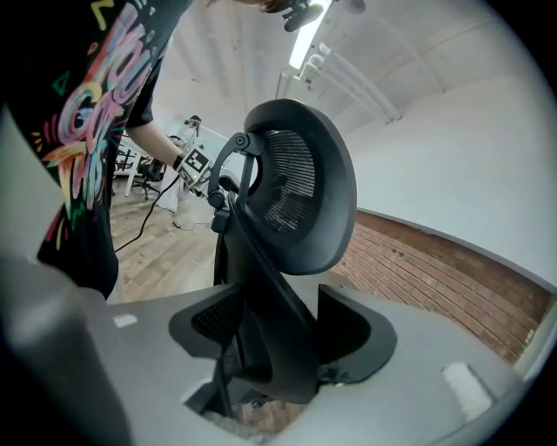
camera to the point at (239, 107) distance pls
Report lengths in cm.
360.9 cm
If you measured from the camera, would the point at (386, 228) or the point at (384, 124) be closer?
the point at (386, 228)
distance camera the point at (370, 206)
Report lengths in cm.
112.3 cm
please estimate depth for the point at (385, 248)
Report lengths in cm.
87.5 cm
What distance is there between the point at (385, 248) and the point at (386, 228)? Report lengths in cm.
17.6 cm
Which one is deeper in the image, the point at (372, 190) or the point at (317, 104)?
the point at (317, 104)
